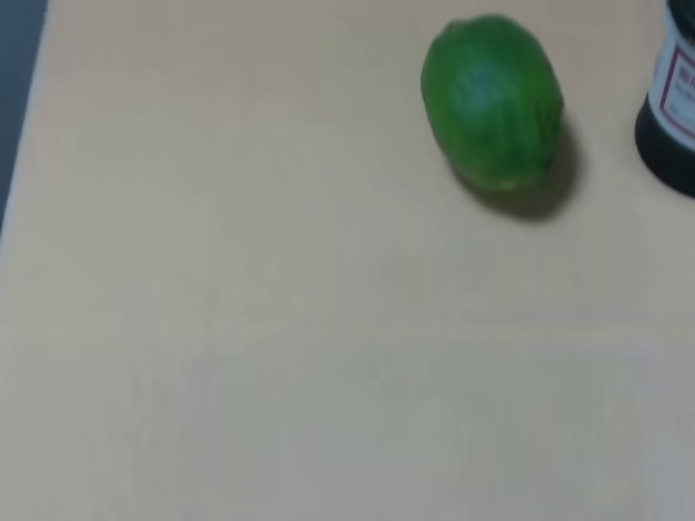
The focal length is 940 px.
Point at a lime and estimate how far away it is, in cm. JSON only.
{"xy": [493, 100], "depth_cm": 38.4}
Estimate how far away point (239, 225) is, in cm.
45.2
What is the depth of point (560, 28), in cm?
50.1
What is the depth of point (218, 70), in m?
0.500
